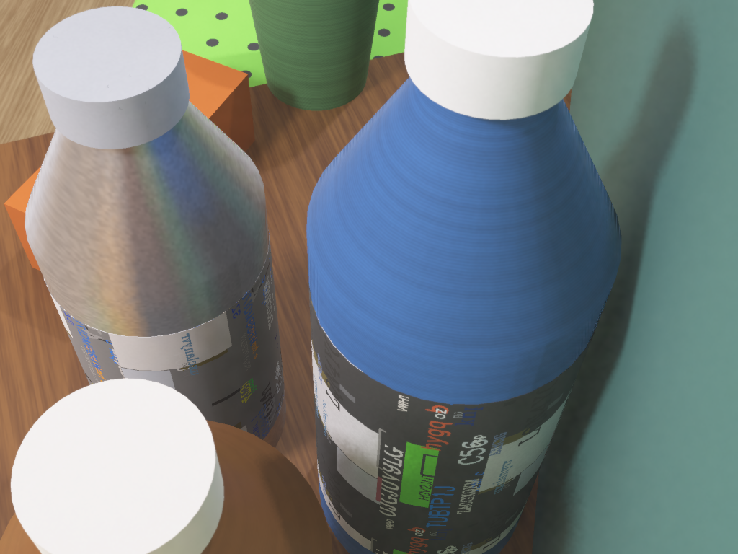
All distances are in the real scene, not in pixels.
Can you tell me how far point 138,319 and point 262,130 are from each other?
0.19 metres

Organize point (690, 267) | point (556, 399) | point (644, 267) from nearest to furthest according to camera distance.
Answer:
point (690, 267), point (644, 267), point (556, 399)

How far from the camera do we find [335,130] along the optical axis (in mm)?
396

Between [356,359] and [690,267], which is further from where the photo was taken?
[356,359]

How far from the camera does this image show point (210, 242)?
211 mm

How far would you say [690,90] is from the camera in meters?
0.17

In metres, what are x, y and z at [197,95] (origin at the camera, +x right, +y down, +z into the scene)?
(-0.066, -0.070, 0.354)

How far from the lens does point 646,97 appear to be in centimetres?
21.8

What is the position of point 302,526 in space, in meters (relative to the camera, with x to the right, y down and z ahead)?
(-0.012, 0.047, 0.172)

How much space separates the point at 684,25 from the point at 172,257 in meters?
0.12

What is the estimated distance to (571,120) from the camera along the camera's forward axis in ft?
0.56

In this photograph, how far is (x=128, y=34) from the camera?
0.19 meters

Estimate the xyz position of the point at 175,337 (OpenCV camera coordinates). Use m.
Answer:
(-0.047, 0.015, 0.224)

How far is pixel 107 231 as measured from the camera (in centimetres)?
20.2

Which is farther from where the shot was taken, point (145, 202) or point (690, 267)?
point (145, 202)

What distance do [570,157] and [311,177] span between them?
220 mm

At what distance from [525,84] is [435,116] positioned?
0.75 inches

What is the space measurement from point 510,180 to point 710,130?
3.4 cm

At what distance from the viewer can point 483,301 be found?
0.560 ft

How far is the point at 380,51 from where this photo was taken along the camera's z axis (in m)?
0.43

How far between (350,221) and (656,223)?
0.06 meters

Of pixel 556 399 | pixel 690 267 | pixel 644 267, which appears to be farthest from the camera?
pixel 556 399

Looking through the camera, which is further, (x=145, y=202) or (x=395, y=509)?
(x=395, y=509)
